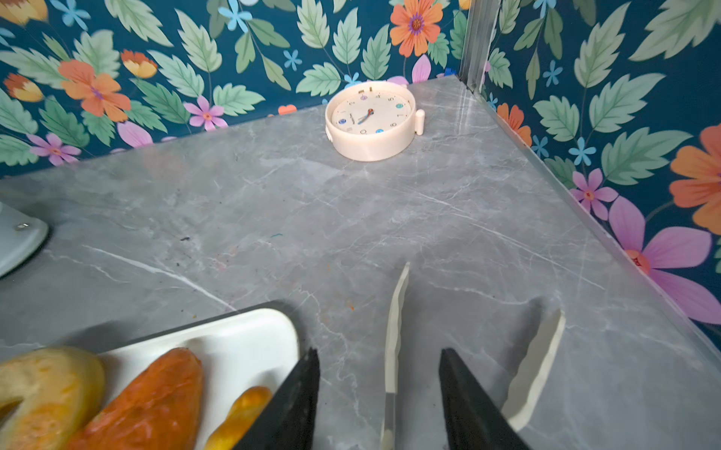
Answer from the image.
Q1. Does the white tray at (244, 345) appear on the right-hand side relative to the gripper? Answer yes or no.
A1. No.

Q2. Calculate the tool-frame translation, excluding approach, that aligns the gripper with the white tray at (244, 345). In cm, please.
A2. Left: 11.2 cm, down: 10.2 cm.

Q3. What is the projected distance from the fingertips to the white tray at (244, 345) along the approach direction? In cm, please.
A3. 8.6 cm.

